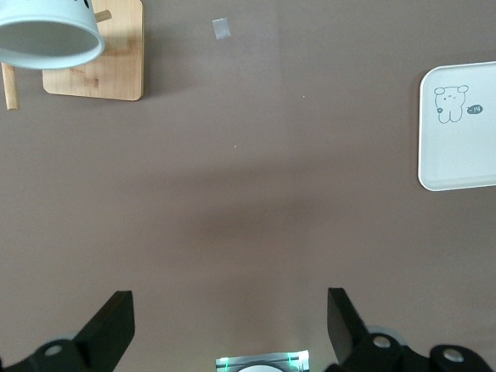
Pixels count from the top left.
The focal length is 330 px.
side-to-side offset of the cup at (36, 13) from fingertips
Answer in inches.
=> left 6.2 inches
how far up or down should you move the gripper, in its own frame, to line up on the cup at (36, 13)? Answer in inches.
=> up 7.0 inches
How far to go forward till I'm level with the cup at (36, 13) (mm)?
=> 105 millimeters
